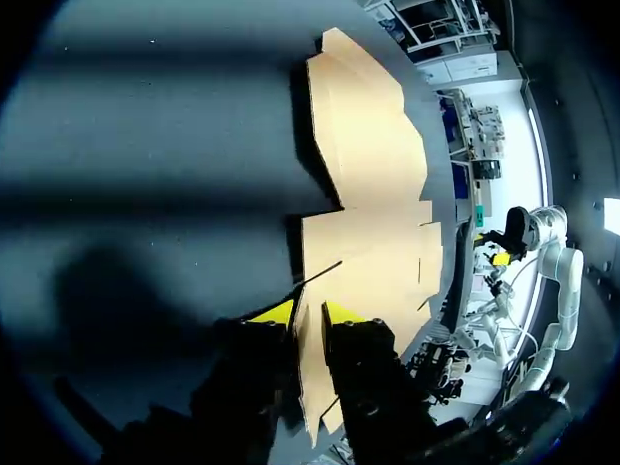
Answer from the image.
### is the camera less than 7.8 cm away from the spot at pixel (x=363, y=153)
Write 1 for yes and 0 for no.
0

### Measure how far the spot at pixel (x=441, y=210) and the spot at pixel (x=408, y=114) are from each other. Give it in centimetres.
Around 24.0 cm

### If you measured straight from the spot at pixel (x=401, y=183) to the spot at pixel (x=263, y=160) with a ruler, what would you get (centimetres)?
Around 18.1 cm

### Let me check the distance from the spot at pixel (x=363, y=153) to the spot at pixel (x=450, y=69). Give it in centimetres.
Around 429.9 cm

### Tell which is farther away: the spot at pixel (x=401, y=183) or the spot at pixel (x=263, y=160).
The spot at pixel (x=401, y=183)

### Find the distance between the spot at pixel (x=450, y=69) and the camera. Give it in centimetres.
Around 226.7 cm

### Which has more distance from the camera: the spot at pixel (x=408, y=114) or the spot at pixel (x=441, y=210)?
The spot at pixel (x=441, y=210)

